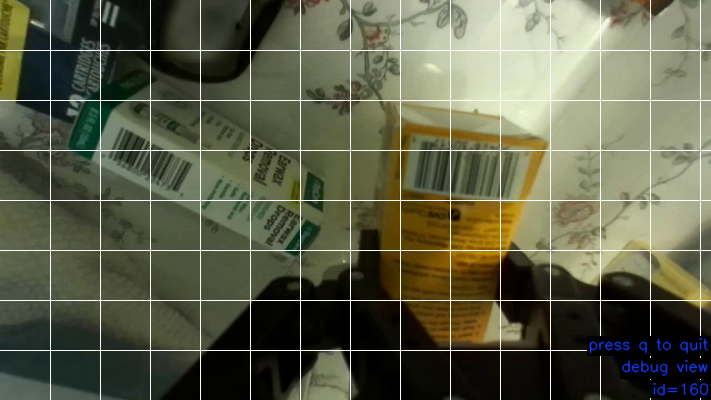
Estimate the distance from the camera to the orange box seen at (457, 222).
approximately 13.4 cm
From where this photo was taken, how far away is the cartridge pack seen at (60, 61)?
approximately 17.0 cm
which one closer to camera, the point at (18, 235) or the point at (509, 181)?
the point at (509, 181)
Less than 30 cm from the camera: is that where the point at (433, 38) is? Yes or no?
yes
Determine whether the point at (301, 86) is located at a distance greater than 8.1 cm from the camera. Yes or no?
yes
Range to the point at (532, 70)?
approximately 20.1 cm
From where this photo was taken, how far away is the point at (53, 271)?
approximately 18.8 cm
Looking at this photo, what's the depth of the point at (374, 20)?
approximately 18.7 cm
